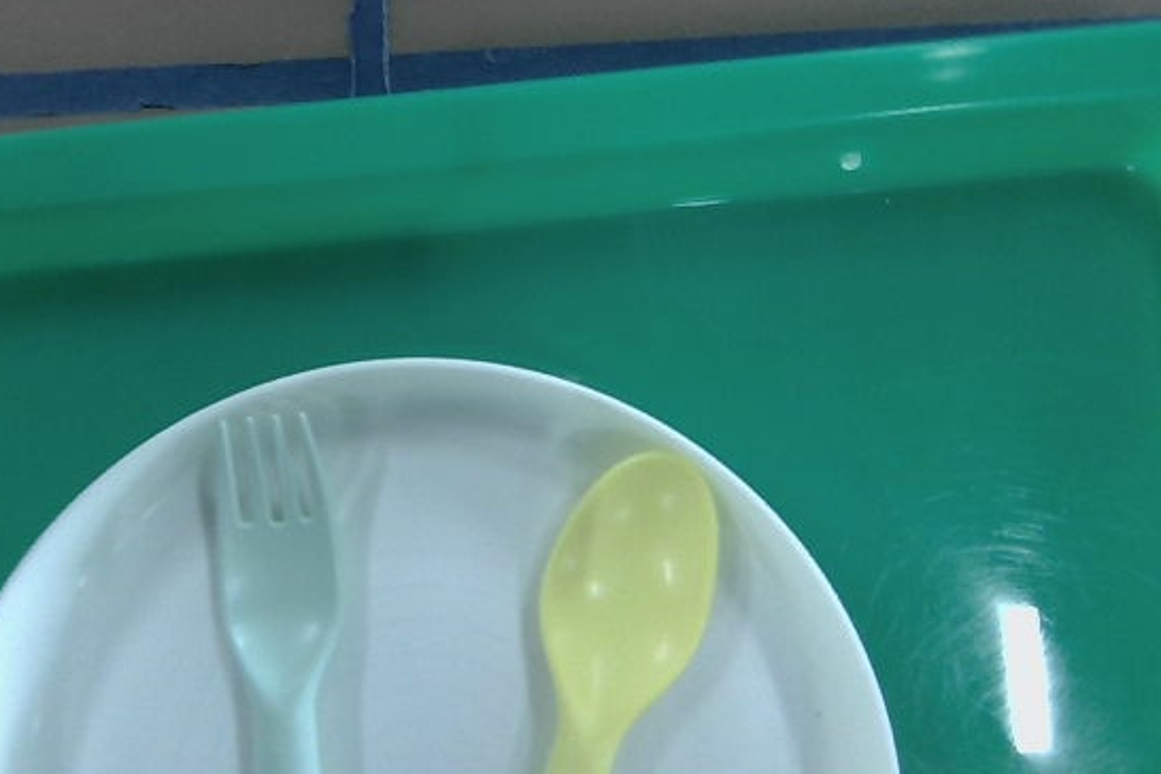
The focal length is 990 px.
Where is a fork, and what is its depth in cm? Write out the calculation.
Location: (279, 570)
Edges: (215, 600), (335, 588)
Apparent size = sqrt((335 - 215)^2 + (600 - 588)^2) = 121 px
True size ≈ 2.6 cm
Depth = focal length * true size / apparent size = 990 * 2.6 / 121 = 21.3 cm
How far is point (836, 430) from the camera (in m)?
0.214
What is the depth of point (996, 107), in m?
0.193
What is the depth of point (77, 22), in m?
0.226
